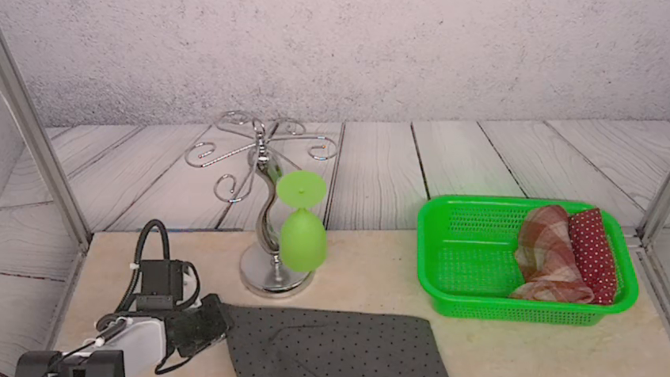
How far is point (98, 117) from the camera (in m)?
1.066
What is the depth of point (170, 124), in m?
1.082
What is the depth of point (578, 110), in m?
1.064
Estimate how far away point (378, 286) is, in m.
1.153
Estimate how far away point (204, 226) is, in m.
1.270
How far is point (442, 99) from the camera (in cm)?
104.8
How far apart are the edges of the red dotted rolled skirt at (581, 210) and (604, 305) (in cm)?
20.7
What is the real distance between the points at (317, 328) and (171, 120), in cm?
45.7
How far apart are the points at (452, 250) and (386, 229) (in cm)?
15.3
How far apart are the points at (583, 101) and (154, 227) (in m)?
0.758
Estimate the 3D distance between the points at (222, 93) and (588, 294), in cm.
71.0
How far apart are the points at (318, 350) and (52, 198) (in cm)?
60.6
